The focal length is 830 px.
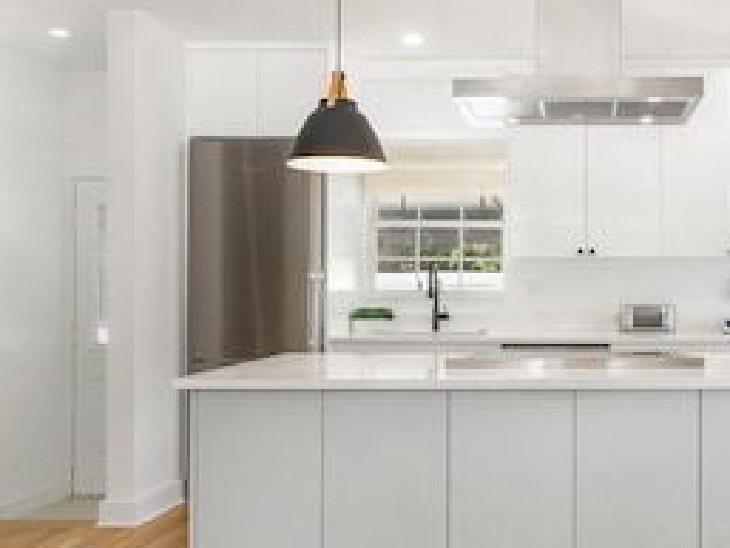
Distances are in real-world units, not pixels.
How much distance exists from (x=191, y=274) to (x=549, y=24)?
105 inches

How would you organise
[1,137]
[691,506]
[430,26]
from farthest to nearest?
1. [1,137]
2. [430,26]
3. [691,506]

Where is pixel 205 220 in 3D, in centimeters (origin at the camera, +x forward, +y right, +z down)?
(502, -83, -30)

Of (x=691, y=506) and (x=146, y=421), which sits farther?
(x=146, y=421)

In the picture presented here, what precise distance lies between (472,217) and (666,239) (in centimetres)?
133

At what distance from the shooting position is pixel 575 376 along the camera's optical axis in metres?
2.64

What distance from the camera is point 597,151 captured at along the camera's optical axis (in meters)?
4.95

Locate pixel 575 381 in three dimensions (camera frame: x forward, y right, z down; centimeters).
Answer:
(260, 68, 35)

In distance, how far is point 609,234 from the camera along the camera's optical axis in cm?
494

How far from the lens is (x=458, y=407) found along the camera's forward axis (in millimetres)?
2724

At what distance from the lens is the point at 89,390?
19.4ft

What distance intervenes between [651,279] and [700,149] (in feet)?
2.97

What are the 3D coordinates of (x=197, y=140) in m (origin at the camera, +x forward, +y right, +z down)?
(5.07, -0.88, -0.75)

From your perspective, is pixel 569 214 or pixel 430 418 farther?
pixel 569 214

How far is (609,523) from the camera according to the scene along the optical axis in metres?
2.61

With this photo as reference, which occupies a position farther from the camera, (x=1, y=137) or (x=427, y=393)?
(x=1, y=137)

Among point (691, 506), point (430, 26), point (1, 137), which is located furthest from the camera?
point (1, 137)

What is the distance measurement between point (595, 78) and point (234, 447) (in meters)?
1.82

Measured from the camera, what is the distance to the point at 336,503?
2.82 m

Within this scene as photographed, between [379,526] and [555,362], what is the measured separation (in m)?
0.90

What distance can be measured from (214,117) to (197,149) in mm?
262

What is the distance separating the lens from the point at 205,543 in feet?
9.60

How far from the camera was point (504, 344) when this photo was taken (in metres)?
4.85
